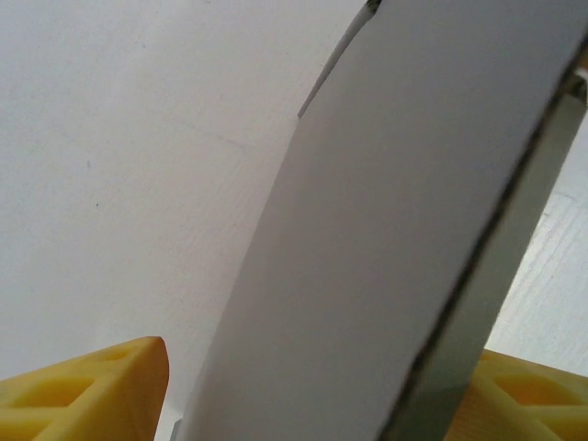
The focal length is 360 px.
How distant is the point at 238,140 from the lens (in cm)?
16.2

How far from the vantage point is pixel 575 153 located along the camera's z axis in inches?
6.25

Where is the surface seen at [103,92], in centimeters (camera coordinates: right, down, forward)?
(-8.5, -5.8, 16.2)

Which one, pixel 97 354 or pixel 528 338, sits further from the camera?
pixel 528 338

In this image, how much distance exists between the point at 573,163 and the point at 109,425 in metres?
0.20

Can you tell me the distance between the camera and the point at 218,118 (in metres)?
0.16

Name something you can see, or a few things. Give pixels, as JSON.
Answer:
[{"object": "plain grey thin-cardboard paper box", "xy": [395, 231]}]

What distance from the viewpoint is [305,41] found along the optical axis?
15.9 cm

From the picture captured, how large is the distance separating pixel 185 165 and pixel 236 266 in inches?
2.02

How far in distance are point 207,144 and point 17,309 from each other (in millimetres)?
118

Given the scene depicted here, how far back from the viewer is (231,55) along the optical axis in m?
0.16

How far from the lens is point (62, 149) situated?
163mm

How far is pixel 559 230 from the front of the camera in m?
0.16

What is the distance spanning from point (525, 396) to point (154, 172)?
6.03 inches

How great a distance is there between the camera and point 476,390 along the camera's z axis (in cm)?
6.5

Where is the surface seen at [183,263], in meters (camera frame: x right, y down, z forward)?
(-0.049, 0.020, 0.165)

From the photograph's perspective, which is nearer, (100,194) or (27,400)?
(27,400)

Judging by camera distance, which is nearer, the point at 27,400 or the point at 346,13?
the point at 27,400
